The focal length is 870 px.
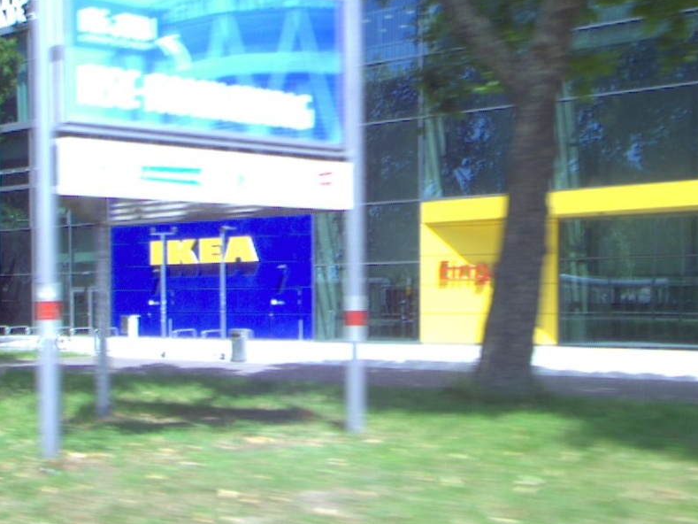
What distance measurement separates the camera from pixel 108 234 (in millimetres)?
10233

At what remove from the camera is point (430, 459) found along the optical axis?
7370 mm

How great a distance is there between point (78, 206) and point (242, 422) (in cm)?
273

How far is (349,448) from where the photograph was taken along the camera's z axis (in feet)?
26.0

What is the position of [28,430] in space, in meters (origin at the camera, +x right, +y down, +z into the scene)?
(-3.44, 1.74, 8.98)

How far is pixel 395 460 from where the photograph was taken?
286 inches

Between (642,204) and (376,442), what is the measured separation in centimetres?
2207

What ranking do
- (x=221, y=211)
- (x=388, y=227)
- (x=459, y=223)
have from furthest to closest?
(x=388, y=227) → (x=459, y=223) → (x=221, y=211)

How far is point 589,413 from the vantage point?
10.8m

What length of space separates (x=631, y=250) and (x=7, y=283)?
3027 cm

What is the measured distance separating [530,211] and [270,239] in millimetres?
24450

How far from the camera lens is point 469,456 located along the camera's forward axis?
24.9 ft

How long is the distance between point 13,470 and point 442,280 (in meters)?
26.5

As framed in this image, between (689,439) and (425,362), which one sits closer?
(689,439)

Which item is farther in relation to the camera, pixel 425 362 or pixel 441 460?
pixel 425 362

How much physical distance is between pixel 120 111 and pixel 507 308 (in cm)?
642

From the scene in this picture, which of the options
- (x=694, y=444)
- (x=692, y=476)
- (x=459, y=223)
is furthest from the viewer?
(x=459, y=223)

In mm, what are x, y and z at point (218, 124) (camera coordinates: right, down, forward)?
(-1217, -1229, 8086)

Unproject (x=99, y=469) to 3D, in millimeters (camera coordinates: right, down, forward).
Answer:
(-2042, 1630, 6867)

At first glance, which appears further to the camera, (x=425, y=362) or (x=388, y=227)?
(x=388, y=227)

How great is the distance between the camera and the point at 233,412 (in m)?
10.9

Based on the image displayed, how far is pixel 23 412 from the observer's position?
32.3 feet

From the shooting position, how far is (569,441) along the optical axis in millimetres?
8576
